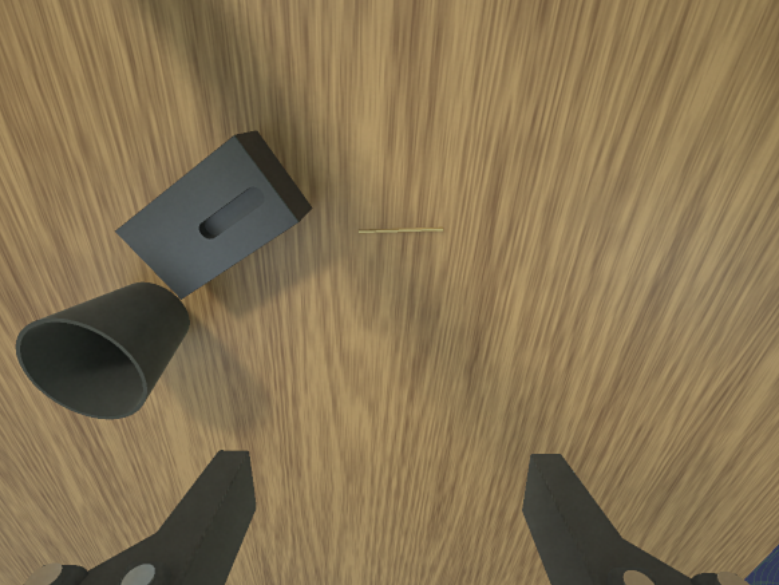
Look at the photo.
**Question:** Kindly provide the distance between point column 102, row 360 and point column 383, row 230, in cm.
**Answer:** 26.3 cm

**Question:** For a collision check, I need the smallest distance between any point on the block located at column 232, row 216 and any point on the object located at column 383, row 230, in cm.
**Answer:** 3.8 cm

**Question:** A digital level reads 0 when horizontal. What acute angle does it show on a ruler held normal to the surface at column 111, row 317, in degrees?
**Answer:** 9°

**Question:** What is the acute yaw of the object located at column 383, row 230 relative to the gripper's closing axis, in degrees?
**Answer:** 3°

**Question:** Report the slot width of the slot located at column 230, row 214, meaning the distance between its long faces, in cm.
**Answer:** 1.3 cm

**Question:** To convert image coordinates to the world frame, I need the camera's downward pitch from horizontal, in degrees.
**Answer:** 63°

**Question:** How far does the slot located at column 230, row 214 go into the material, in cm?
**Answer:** 0.8 cm

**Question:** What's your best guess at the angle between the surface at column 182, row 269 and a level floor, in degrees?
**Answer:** 0°

